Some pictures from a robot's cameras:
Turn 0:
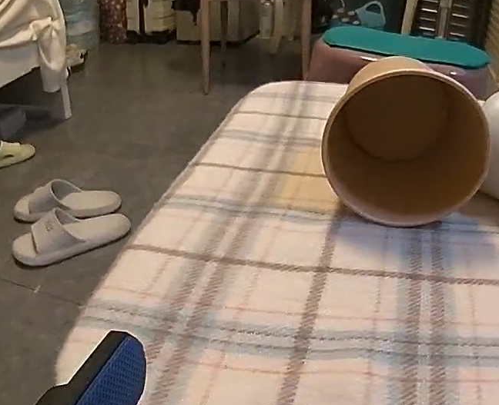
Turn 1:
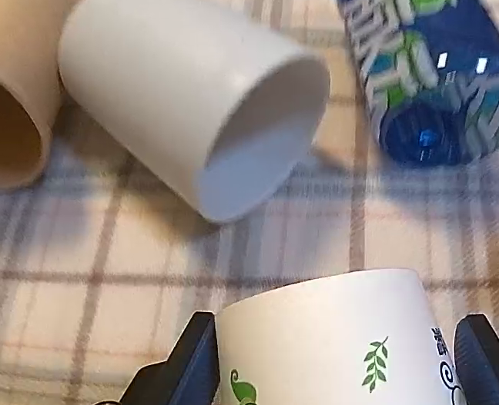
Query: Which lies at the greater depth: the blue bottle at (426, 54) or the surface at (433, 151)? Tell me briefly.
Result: The surface at (433, 151) is further away.
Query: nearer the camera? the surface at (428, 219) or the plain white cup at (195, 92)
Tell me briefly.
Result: The nearer one is the plain white cup at (195, 92).
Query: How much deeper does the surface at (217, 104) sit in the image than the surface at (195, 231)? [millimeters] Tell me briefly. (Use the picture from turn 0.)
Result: 1577 millimetres more distance.
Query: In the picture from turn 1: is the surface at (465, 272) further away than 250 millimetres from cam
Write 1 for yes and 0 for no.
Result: 0
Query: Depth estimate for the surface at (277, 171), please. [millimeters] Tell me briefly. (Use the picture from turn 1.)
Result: Close to 202 millimetres.
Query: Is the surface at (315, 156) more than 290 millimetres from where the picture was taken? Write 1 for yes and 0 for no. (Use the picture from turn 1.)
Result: 0
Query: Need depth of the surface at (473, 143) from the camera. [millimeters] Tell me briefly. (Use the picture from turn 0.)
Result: It's roughly 237 millimetres from the lens.
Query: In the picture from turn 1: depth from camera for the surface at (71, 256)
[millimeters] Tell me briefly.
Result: I'd say 195 millimetres.
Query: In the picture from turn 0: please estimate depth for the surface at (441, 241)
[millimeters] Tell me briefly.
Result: Depth: 239 millimetres.
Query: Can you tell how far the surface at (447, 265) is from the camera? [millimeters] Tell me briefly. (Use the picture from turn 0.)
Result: About 222 millimetres from the camera.
